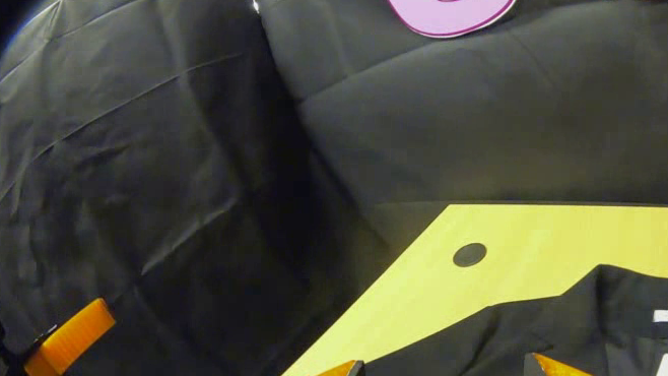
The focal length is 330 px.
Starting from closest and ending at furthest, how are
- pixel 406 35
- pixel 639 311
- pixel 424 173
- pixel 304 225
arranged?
pixel 639 311
pixel 406 35
pixel 424 173
pixel 304 225

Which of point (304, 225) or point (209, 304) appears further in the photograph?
point (304, 225)

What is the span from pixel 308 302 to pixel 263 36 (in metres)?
0.881

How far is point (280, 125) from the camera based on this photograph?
3.029 feet

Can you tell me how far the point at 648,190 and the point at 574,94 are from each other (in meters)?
0.199

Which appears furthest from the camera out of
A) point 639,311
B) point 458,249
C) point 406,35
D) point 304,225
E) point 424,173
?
point 304,225

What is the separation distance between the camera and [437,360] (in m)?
0.299

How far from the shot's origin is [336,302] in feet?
2.976

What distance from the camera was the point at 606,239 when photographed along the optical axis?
11.91 inches

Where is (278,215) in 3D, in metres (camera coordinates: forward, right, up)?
(0.869, -0.145, -0.075)

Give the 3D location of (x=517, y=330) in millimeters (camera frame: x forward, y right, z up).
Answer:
(271, 181, -161)

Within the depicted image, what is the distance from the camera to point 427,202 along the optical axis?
2.490 feet

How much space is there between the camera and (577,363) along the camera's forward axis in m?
0.194

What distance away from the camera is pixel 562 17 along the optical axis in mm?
336

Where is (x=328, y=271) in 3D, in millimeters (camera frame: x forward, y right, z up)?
(917, -20, -260)

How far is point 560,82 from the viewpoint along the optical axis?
391 millimetres

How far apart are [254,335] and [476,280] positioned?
1.986ft

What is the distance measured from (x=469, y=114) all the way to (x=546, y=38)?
0.714 feet

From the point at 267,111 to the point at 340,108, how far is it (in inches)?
8.21

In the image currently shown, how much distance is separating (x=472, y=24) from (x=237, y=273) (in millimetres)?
758

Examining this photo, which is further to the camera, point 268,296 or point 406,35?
point 268,296

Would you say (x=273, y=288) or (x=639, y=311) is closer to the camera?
(x=639, y=311)

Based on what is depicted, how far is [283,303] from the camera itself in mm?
819
